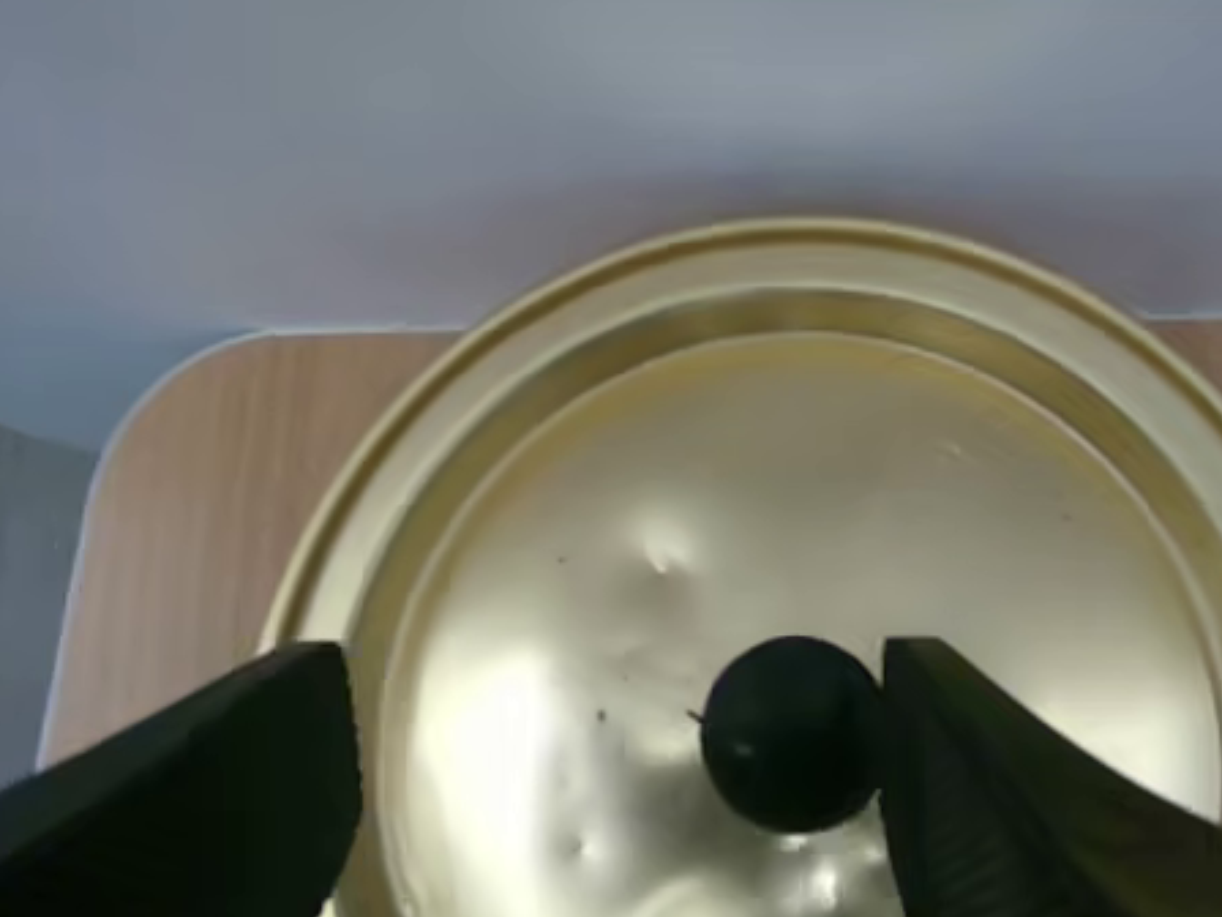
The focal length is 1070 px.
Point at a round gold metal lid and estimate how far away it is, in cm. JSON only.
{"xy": [855, 432], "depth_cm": 17.6}
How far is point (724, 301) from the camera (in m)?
0.178
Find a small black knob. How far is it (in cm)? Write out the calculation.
Position in the image: (795, 710)
Edge pixels: (791, 637), (791, 831)
Size in pixels = 831 - 637 = 194 px
Actual size ≈ 2.5 cm
Distance from the camera = focal length · actual size / size in pixels = 1070 · 2.5 / 194 = 13.8 cm
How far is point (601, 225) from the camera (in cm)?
21.2
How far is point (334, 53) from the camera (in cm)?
15.5
